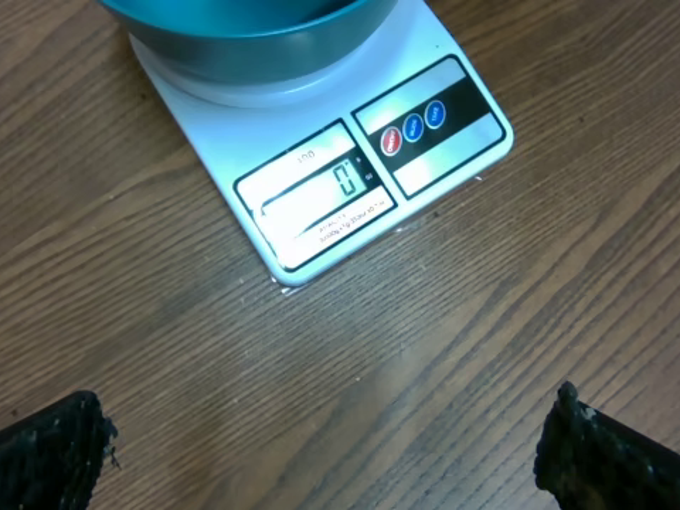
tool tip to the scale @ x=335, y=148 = 16.9 cm
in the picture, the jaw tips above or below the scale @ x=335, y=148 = below
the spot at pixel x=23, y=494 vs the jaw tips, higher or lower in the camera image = lower
